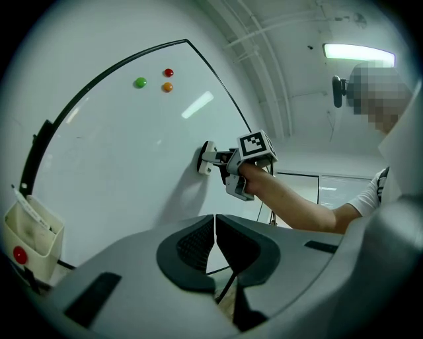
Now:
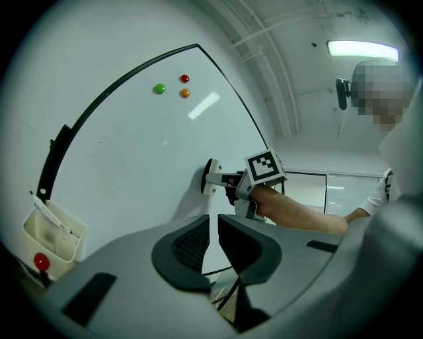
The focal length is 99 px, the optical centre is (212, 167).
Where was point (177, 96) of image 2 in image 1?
[160, 90]
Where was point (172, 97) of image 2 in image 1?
[153, 91]
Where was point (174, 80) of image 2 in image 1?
[159, 74]
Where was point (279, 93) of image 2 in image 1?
[273, 94]
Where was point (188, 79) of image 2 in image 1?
[172, 74]
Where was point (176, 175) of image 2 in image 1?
[154, 173]
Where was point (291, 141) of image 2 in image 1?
[284, 142]
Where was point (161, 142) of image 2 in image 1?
[138, 137]
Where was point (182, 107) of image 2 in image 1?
[164, 102]
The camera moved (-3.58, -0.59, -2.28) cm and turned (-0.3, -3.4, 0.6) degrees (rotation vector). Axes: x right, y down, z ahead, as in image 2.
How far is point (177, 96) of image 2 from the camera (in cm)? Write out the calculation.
Match in image 1: (160, 90)
Lens distortion: too large to triangulate
Estimated depth: about 25.8 cm
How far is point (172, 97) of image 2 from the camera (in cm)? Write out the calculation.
Match in image 1: (153, 91)
Lens distortion: too large to triangulate
Estimated depth: about 24.9 cm
